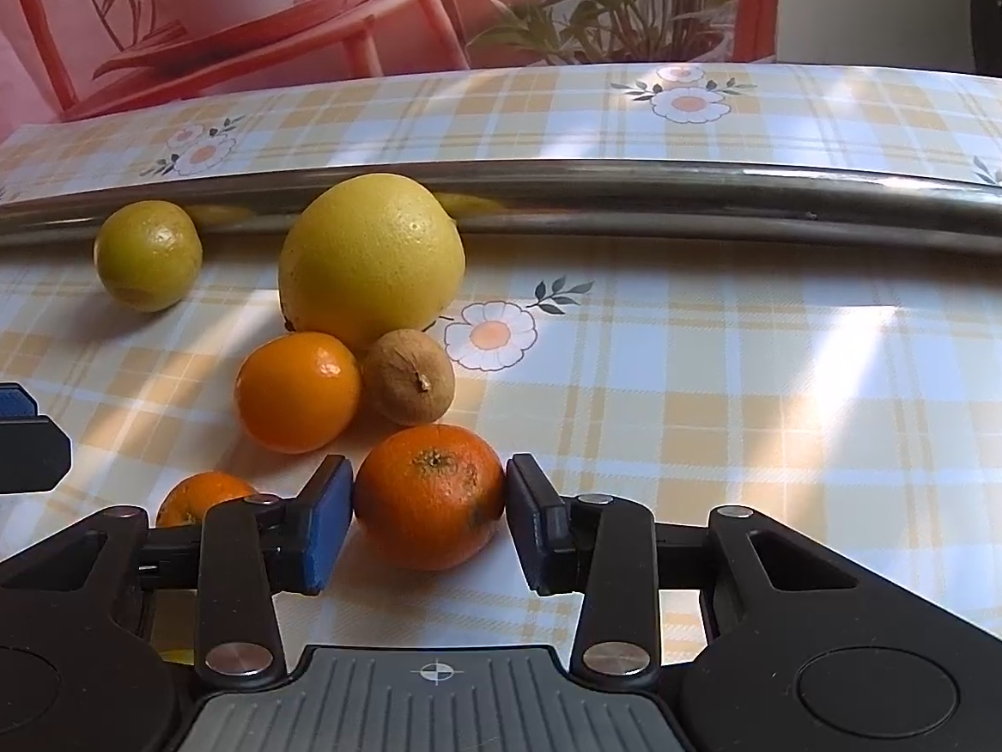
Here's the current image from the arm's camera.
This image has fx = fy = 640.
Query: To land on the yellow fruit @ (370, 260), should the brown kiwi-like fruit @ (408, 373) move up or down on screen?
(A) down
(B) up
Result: B
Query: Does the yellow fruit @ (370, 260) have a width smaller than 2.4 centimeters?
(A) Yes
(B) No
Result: B
